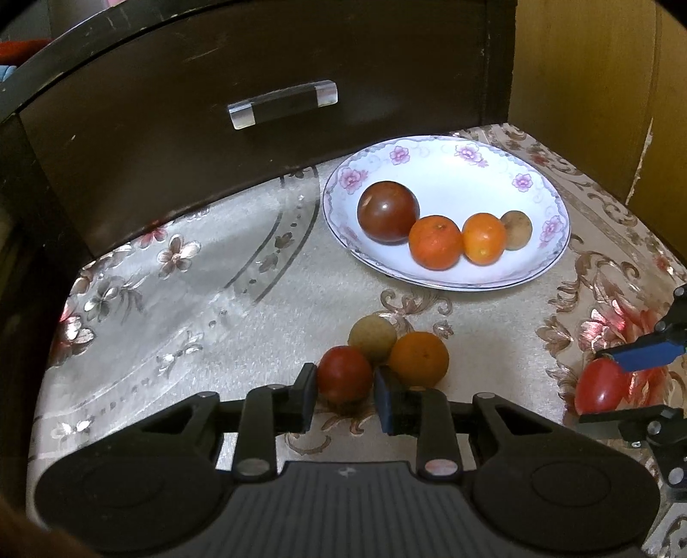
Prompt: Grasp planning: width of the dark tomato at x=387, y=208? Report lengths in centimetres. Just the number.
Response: 3.8

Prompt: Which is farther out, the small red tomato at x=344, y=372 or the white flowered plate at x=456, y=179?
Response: white flowered plate

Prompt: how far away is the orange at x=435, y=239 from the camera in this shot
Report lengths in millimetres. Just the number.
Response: 183

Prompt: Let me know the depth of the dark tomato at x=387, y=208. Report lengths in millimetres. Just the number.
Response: 193

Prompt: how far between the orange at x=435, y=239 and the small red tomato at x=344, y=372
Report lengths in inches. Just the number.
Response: 3.8

